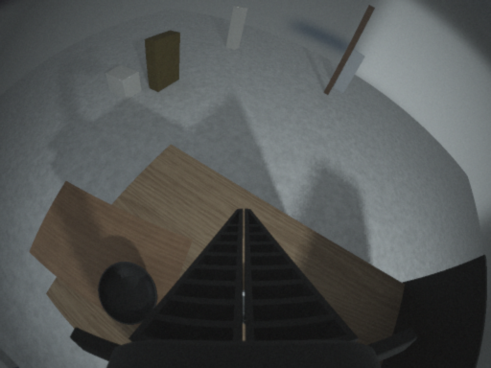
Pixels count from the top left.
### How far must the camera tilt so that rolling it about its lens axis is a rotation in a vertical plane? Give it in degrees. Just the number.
57

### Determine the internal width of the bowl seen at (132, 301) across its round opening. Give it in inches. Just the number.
5.3

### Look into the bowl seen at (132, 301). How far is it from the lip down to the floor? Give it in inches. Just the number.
1.6

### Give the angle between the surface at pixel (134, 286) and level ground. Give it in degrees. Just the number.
0

